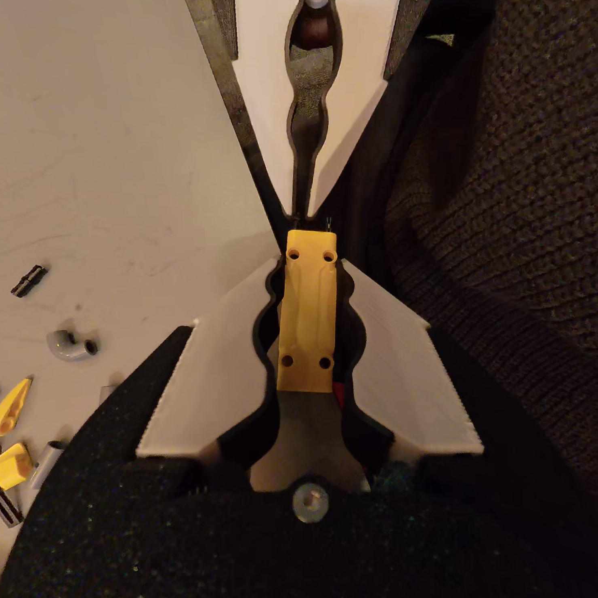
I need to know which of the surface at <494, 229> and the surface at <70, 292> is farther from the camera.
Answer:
the surface at <70, 292>
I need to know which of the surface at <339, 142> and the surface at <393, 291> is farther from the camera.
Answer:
the surface at <393, 291>
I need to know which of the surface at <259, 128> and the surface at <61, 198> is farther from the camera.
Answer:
the surface at <61, 198>
